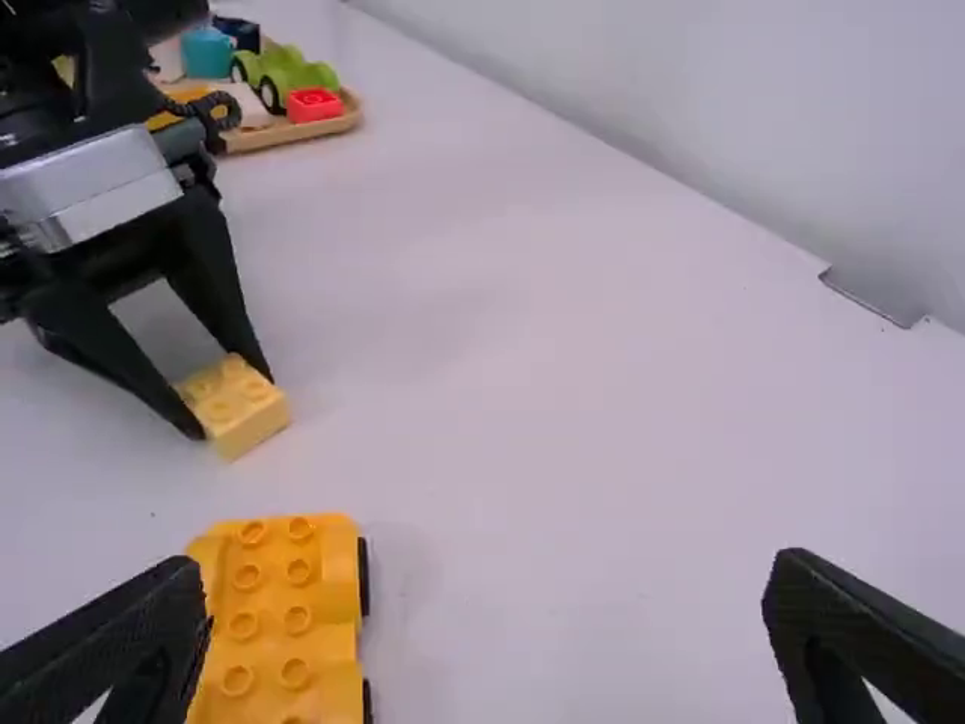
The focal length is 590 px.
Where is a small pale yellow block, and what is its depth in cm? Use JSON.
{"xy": [238, 408], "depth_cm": 24.5}
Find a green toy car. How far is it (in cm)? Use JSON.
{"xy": [276, 71], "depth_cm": 47.5}
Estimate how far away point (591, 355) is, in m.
0.322
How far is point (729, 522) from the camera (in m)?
0.254
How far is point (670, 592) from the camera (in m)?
0.229
